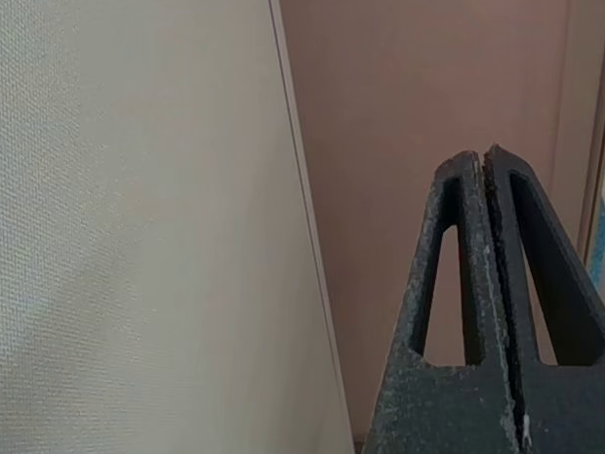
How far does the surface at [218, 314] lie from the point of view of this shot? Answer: It's roughly 42.2cm from the lens.
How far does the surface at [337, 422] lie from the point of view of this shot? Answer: It's roughly 77.1cm from the lens.
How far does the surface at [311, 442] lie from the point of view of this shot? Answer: It's roughly 63.9cm from the lens.
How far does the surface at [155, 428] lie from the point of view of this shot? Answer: It's roughly 34.1cm from the lens.
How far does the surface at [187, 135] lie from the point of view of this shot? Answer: It's roughly 38.0cm from the lens.
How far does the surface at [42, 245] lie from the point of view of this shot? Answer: It's roughly 26.1cm from the lens.
